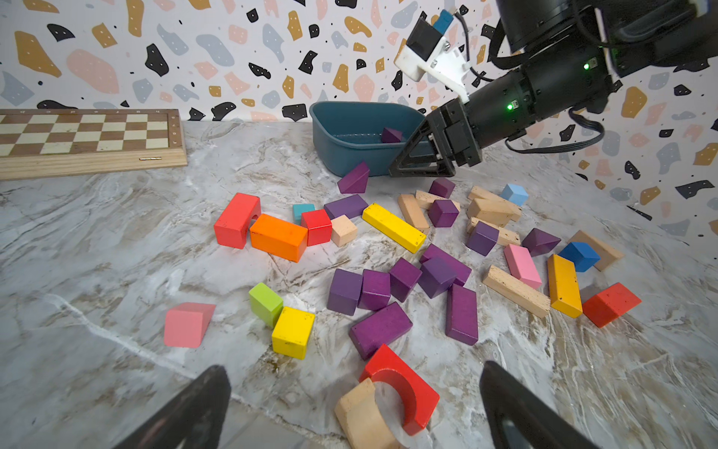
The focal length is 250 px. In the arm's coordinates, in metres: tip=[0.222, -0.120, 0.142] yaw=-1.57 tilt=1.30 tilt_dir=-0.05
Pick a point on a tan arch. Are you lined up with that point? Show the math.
Tan arch: pixel (362, 412)
Going straight down, the gripper lands at: (321, 445)
Gap right in the image ≈ 0.026 m
Gap up in the image ≈ 0.016 m
Image right, in the arm's axes = (cos(yaw), sin(yaw)) = (cos(-1.57), sin(-1.57)) = (0.001, -1.000)
Image up, in the arm's axes = (-sin(yaw), cos(yaw)) = (1.000, 0.001)
Move = gap right × image right + gap up × image up = 0.026 × (0.001, -1.000) + 0.016 × (1.000, 0.001) = (0.016, -0.026) m
New position = tip + move = (0.222, -0.120) + (0.016, -0.026) = (0.238, -0.146) m
Length of the move = √(0.016² + (-0.026)²) = 0.031 m
Lined up (within 0.02 m)? 0.031 ≥ 0.02, so no
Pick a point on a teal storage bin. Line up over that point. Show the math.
Teal storage bin: pixel (337, 143)
Going straight down, the gripper lands at: (321, 445)
Gap right in the image ≈ -0.015 m (measured parallel to the ground, though from here the point appears right of the landing spot)
Gap up in the image ≈ 0.315 m
Image right, in the arm's axes = (cos(yaw), sin(yaw)) = (cos(-1.57), sin(-1.57)) = (0.001, -1.000)
Image up, in the arm's axes = (-sin(yaw), cos(yaw)) = (1.000, 0.001)
Move = gap right × image right + gap up × image up = -0.015 × (0.001, -1.000) + 0.315 × (1.000, 0.001) = (0.315, 0.015) m
New position = tip + move = (0.222, -0.120) + (0.315, 0.015) = (0.537, -0.105) m
Length of the move = √(0.315² + 0.015²) = 0.315 m
Lined up already (within 0.02 m)? 0.315 ≥ 0.02, so no
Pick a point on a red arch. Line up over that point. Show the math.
Red arch: pixel (399, 385)
Going straight down, the gripper lands at: (321, 445)
Gap right in the image ≈ 0.060 m
Gap up in the image ≈ 0.037 m
Image right, in the arm's axes = (cos(yaw), sin(yaw)) = (cos(-1.57), sin(-1.57)) = (0.001, -1.000)
Image up, in the arm's axes = (-sin(yaw), cos(yaw)) = (1.000, 0.001)
Move = gap right × image right + gap up × image up = 0.060 × (0.001, -1.000) + 0.037 × (1.000, 0.001) = (0.037, -0.060) m
New position = tip + move = (0.222, -0.120) + (0.037, -0.060) = (0.259, -0.180) m
Length of the move = √(0.037² + (-0.060)²) = 0.070 m
Lined up already (within 0.02 m)? 0.070 ≥ 0.02, so no
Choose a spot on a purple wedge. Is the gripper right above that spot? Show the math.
Purple wedge: pixel (355, 178)
Going straight down, the gripper lands at: (321, 445)
Gap right in the image ≈ 0.019 m
Gap up in the image ≈ 0.297 m
Image right, in the arm's axes = (cos(yaw), sin(yaw)) = (cos(-1.57), sin(-1.57)) = (0.001, -1.000)
Image up, in the arm's axes = (-sin(yaw), cos(yaw)) = (1.000, 0.001)
Move = gap right × image right + gap up × image up = 0.019 × (0.001, -1.000) + 0.297 × (1.000, 0.001) = (0.297, -0.019) m
New position = tip + move = (0.222, -0.120) + (0.297, -0.019) = (0.519, -0.139) m
Length of the move = √(0.297² + (-0.019)²) = 0.298 m
Lined up (within 0.02 m)? 0.298 ≥ 0.02, so no
